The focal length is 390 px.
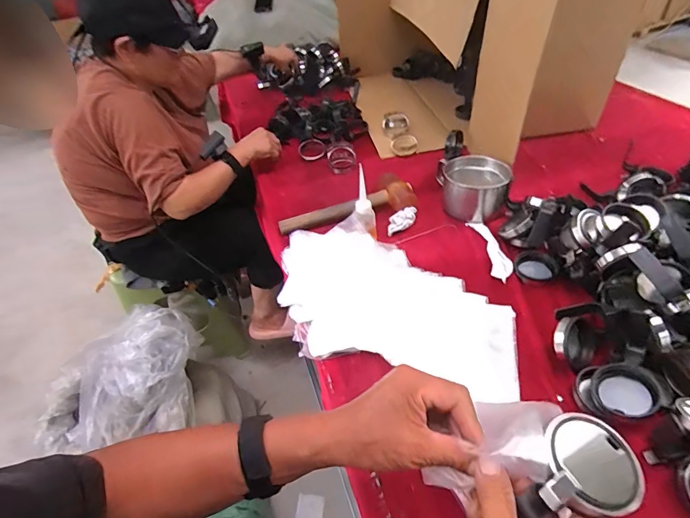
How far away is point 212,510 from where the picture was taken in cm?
36.8

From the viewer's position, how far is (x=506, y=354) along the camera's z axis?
589 millimetres

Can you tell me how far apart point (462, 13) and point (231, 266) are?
119.9 cm

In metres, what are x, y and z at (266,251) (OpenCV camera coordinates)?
(-0.233, -0.021, 1.167)

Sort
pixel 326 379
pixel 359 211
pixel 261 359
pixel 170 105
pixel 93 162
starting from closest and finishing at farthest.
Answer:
pixel 326 379, pixel 359 211, pixel 93 162, pixel 170 105, pixel 261 359

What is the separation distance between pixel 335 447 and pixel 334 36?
2.087 meters

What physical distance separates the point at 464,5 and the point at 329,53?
1.651ft

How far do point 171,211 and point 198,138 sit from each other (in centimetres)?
33.3

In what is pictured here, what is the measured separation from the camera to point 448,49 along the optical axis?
1.564 m

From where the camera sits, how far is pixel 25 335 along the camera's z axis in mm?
1604

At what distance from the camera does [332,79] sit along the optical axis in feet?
4.831

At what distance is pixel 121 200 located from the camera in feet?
3.236

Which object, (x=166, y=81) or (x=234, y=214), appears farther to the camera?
(x=166, y=81)

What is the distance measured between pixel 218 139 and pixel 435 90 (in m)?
0.847

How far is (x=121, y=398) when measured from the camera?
1119mm

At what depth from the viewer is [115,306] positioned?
1.682 meters

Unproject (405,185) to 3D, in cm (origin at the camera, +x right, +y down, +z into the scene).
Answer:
(13.2, -15.9, 85.8)

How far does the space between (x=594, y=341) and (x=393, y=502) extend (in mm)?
370

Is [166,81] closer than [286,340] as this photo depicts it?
Yes

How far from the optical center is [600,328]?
1.885ft

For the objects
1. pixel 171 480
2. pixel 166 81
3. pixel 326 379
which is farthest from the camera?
pixel 166 81

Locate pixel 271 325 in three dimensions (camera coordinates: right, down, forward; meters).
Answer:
(-0.243, 0.220, 1.308)

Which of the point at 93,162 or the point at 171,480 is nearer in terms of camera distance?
the point at 171,480
